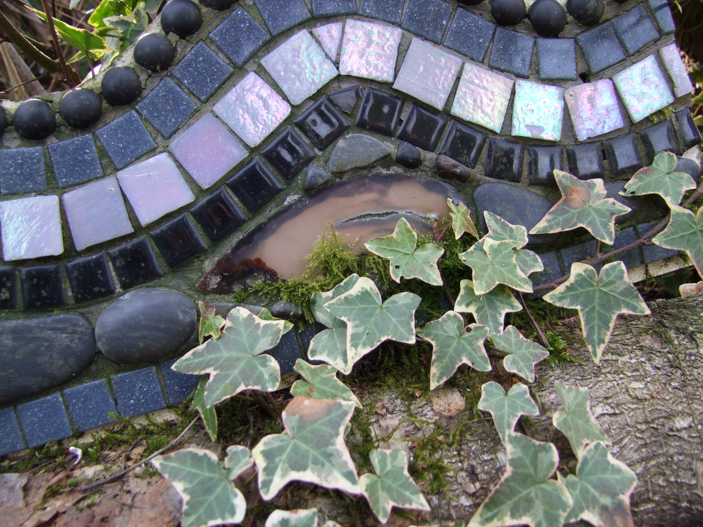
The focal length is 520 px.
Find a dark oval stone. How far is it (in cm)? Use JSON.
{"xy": [145, 325], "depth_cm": 19.2}
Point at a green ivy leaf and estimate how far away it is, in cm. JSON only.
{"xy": [308, 448], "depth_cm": 15.8}
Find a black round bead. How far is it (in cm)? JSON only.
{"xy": [81, 107], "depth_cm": 19.3}
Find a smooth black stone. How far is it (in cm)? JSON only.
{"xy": [513, 208], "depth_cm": 21.4}
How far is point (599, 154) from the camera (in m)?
0.22
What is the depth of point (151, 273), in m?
0.20
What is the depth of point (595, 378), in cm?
19.0
